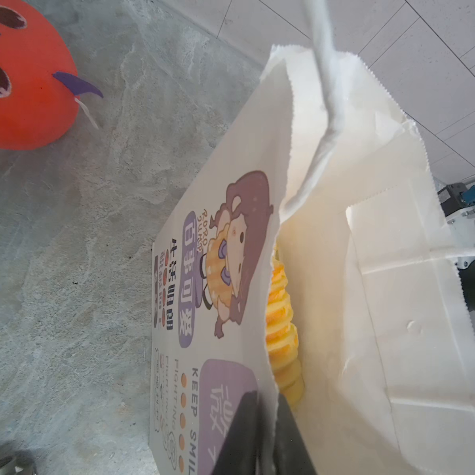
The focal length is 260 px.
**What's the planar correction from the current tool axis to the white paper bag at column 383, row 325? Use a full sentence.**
To center the white paper bag at column 383, row 325 on the tool axis, the gripper moves 9.2 centimeters right and 4.9 centimeters down.

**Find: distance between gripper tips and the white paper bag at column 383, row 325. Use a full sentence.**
Measured at the fingertips, my distance to the white paper bag at column 383, row 325 is 13.9 centimeters.

